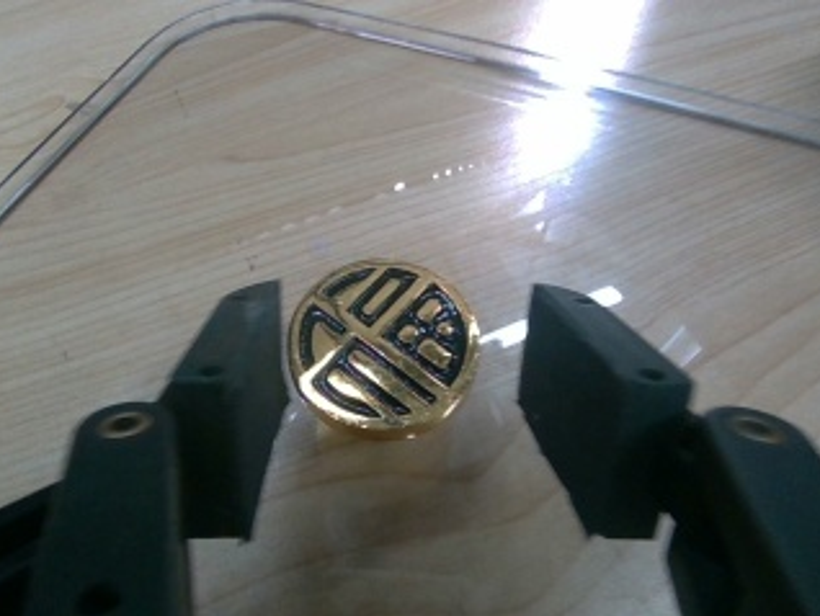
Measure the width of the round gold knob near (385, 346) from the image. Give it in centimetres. About 3.1 centimetres.
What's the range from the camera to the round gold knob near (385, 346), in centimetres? About 9.6 centimetres.
